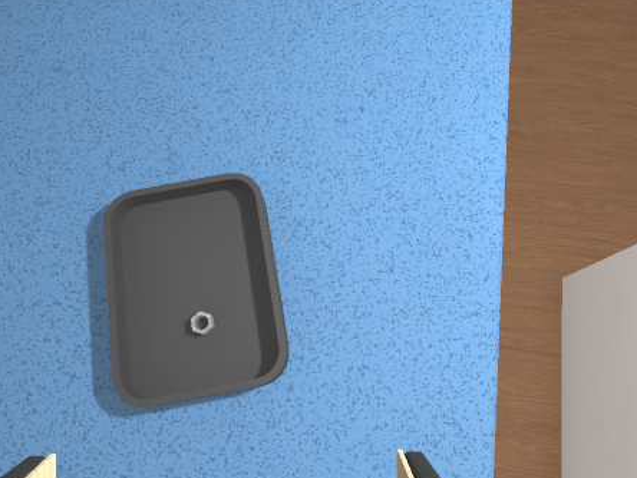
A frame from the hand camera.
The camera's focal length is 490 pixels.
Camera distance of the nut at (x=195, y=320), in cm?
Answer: 23.4 cm.
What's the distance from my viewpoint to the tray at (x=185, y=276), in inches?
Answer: 9.6 in.
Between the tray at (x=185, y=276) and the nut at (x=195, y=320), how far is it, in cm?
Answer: 2.4 cm.
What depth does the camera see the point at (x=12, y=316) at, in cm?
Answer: 24.3 cm.
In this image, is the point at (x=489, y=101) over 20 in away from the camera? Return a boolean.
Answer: False
